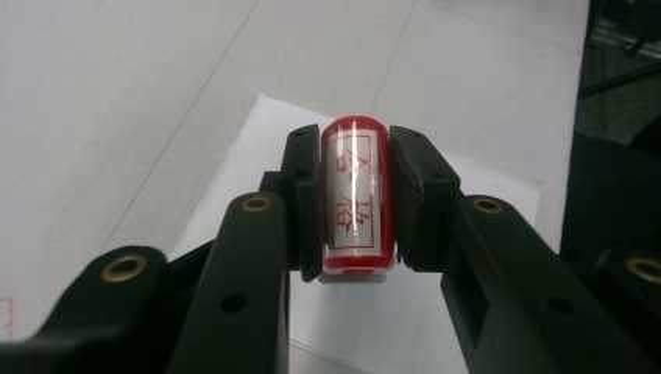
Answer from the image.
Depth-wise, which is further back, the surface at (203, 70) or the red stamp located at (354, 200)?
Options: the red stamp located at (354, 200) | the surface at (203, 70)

the surface at (203, 70)

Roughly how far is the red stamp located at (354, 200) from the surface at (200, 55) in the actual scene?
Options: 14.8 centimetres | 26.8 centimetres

14.8 centimetres

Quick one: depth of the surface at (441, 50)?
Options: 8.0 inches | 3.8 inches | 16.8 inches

8.0 inches

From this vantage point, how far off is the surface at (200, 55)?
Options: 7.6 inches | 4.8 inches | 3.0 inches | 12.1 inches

7.6 inches

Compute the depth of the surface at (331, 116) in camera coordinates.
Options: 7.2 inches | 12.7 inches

7.2 inches

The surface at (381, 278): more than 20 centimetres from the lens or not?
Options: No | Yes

No

